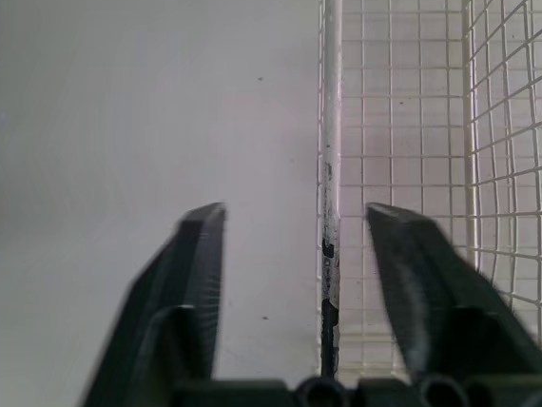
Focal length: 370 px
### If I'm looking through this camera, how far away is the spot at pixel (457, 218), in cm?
18.4 centimeters

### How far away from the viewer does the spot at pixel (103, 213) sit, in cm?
19.4 centimeters

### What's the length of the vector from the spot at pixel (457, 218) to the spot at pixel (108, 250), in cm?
17.7 centimeters

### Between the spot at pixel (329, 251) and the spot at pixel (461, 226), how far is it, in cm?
13.0 centimeters

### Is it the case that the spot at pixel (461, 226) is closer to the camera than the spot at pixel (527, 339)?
No

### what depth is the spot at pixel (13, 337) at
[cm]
19.5 centimeters

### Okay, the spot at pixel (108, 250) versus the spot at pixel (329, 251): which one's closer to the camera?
The spot at pixel (329, 251)

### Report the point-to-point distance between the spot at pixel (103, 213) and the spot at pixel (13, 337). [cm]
8.1 centimeters

